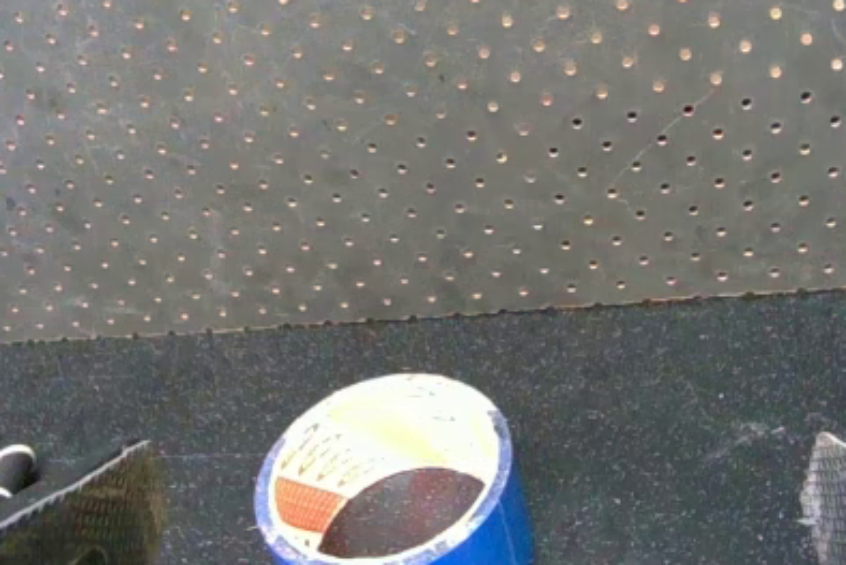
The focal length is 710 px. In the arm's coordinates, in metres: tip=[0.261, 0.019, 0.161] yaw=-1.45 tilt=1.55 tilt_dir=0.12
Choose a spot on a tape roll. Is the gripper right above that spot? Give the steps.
Tape roll: at (398, 493)
Going straight down, the gripper lands: below the picture
Error right in the picture ≈ -0.065 m
Error up in the picture ≈ 0.128 m
Picture right, in the arm's axes = (cos(yaw), sin(yaw)) = (cos(-1.45), sin(-1.45)) = (0.121, -0.993)
Picture up, in the arm's axes = (-sin(yaw), cos(yaw)) = (0.993, 0.121)
Move = error right * picture right + error up * picture up = -0.065 * (0.121, -0.993) + 0.128 * (0.993, 0.121) = (0.119, 0.080) m
New position = tip + move = (0.261, 0.019) + (0.119, 0.080) = (0.380, 0.099) m
Distance to move = sqrt(0.119^2 + 0.080^2) = 0.143 m
Lined up (within 0.02 m)? 0.143 >= 0.02, so no
